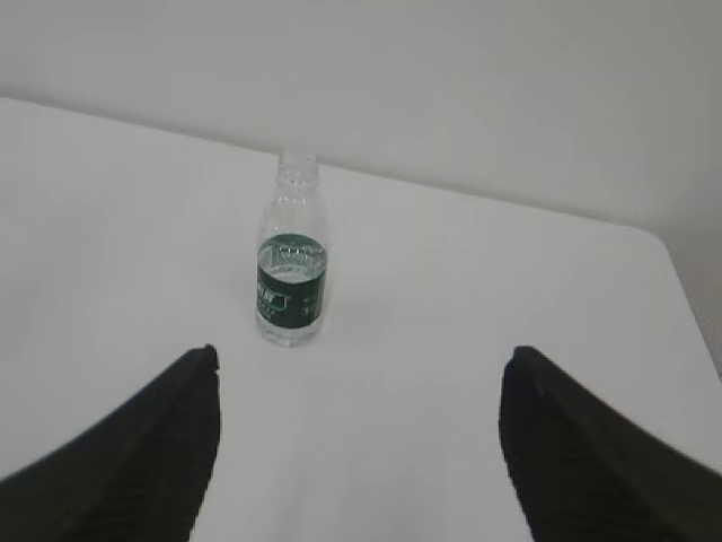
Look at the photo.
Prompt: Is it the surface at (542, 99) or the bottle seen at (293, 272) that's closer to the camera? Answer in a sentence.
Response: Of the surface at (542, 99) and the bottle seen at (293, 272), nearest the camera position is the bottle seen at (293, 272).

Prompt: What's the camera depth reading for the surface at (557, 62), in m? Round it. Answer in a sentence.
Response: Along the camera's viewing axis, the surface at (557, 62) is 0.62 m out.

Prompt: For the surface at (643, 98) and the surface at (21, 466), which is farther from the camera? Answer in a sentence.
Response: When the surface at (643, 98) and the surface at (21, 466) are compared by camera distance, the farther is the surface at (643, 98).

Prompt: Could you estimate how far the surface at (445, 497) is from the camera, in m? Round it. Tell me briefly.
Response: The depth of the surface at (445, 497) is 0.40 m.

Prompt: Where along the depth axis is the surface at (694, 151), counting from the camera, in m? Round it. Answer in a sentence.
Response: In this image, the depth of the surface at (694, 151) is roughly 0.65 m.

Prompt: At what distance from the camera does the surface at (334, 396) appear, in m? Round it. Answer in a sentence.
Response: Along the camera's viewing axis, the surface at (334, 396) is 0.45 m out.

